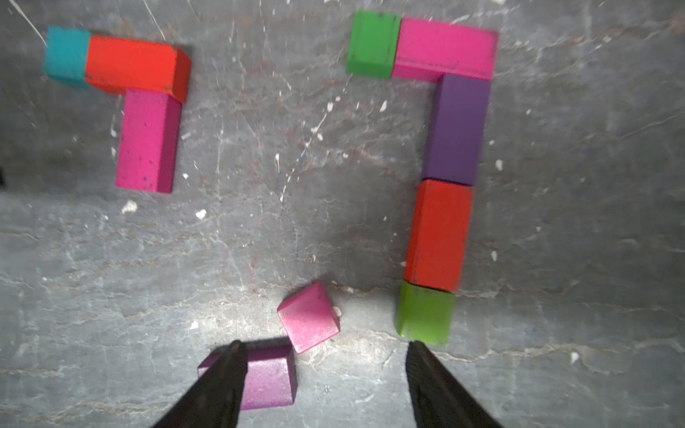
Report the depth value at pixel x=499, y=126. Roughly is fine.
6 inches

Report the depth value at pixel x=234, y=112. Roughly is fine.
6 inches

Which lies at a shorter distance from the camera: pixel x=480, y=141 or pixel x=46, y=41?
pixel x=480, y=141

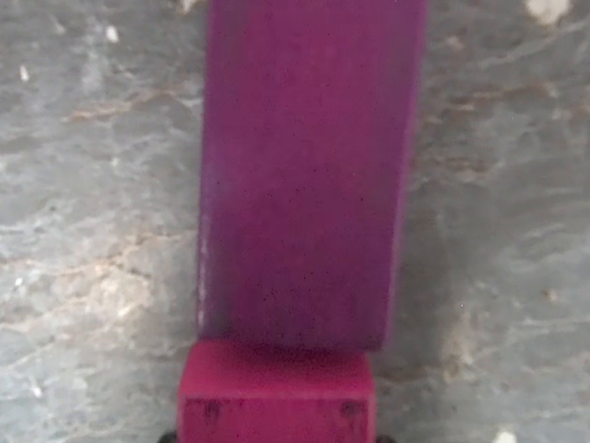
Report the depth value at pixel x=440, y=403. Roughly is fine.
4 inches

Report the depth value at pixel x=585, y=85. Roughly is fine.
3 inches

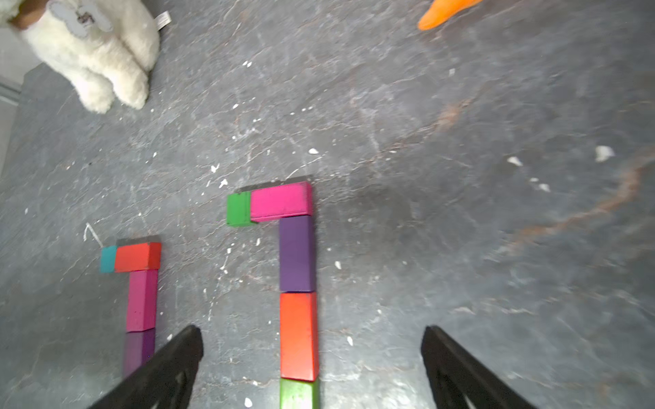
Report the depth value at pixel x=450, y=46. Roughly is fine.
8 inches

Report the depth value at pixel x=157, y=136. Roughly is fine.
12 inches

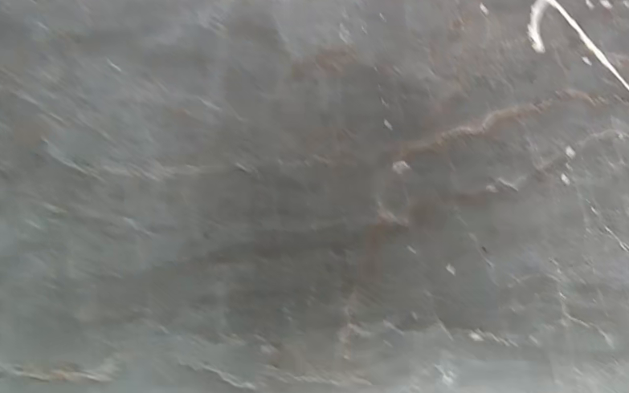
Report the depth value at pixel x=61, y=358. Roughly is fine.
7 inches

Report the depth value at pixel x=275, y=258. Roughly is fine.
7 inches

